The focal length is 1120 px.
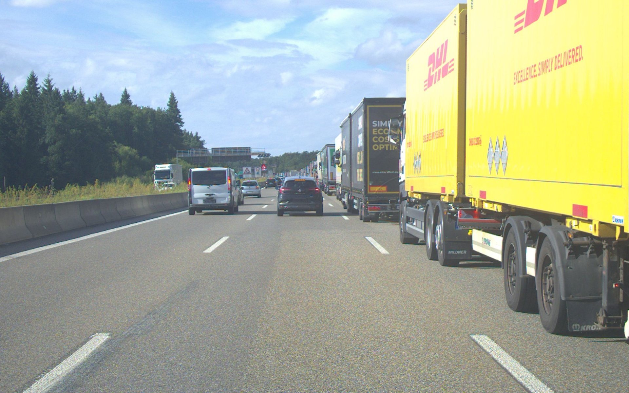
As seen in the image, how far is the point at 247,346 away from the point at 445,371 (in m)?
2.06

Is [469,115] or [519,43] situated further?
[469,115]

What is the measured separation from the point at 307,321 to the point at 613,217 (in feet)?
13.7

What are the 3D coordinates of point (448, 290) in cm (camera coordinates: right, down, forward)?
(184, 132, 1513)

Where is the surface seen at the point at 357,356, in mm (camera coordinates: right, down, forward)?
(393, 1410, 9725)

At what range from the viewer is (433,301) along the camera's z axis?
545 inches

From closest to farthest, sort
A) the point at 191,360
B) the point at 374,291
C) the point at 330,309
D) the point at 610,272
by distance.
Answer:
the point at 191,360 < the point at 610,272 < the point at 330,309 < the point at 374,291

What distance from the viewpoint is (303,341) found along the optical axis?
1039 centimetres

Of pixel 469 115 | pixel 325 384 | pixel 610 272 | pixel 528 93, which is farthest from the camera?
pixel 469 115

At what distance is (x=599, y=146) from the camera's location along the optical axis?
29.5ft

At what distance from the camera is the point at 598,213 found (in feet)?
29.5

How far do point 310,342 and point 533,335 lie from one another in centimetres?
224

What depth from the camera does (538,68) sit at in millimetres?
11561

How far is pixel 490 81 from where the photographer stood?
1452 cm

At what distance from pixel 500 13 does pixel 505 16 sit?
51cm

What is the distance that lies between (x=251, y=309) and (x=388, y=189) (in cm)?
2260

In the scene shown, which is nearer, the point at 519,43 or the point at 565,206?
the point at 565,206

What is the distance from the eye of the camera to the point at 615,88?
8669mm

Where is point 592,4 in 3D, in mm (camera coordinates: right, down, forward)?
(2340, -1559, 9363)

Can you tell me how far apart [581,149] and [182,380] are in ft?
13.0

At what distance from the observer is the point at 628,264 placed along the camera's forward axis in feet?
32.9

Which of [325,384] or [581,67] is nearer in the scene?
[325,384]

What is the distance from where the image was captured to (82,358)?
939 centimetres
